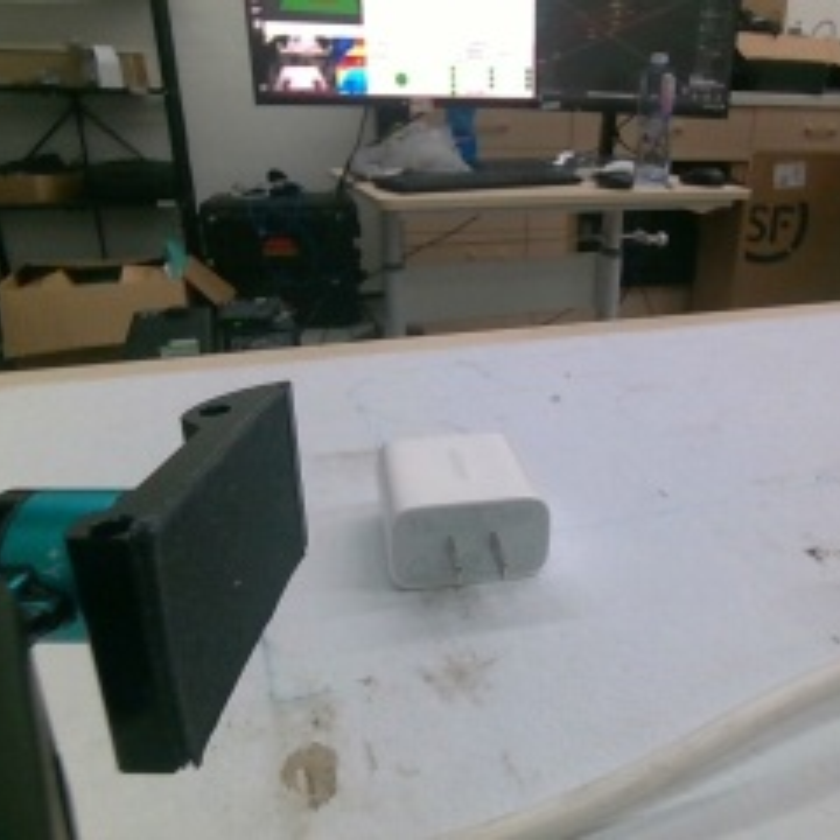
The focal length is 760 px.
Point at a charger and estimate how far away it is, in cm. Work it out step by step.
Location: (463, 509)
Edges: (383, 512), (547, 512)
Size in the image = 547 − 383 = 164 px
Actual size ≈ 4.7 cm
Depth = focal length × actual size ÷ size in the image = 760 × 4.7 ÷ 164 = 21.8 cm
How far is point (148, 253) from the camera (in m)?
2.92
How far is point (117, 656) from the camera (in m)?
0.07
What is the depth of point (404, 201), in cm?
138.7
